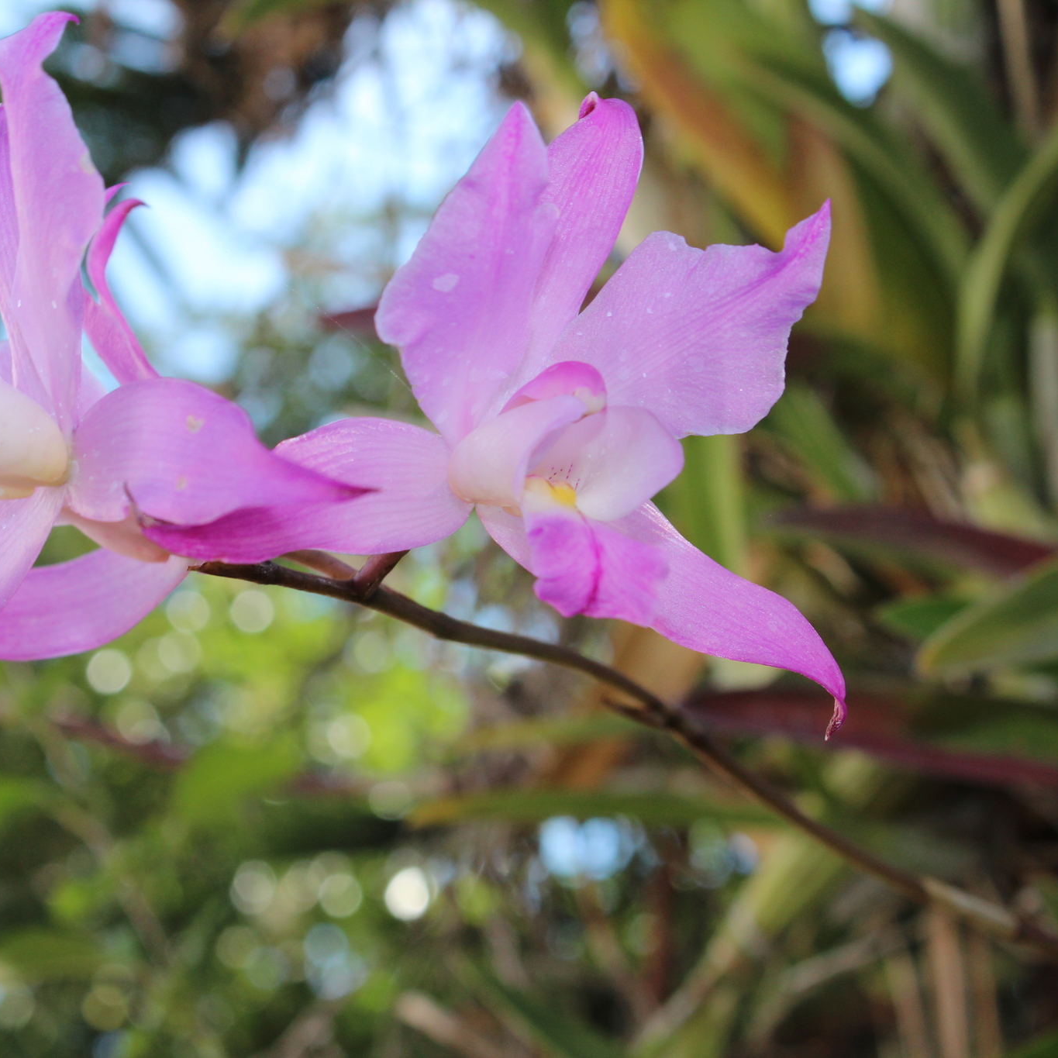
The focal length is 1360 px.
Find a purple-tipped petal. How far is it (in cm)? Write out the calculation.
Location: (46, 208)
Edges: (36, 18), (65, 427)
Size in the image = sqrt((65 - 36)^2 + (427 - 18)^2) = 410 px
Actual size: about 6.3 cm
Distance = focal length * actual size / size in the image = 1360 * 6.3 / 410 = 20.9 cm
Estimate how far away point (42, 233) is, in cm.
21.1
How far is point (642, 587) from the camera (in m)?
0.196
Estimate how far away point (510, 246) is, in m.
0.209
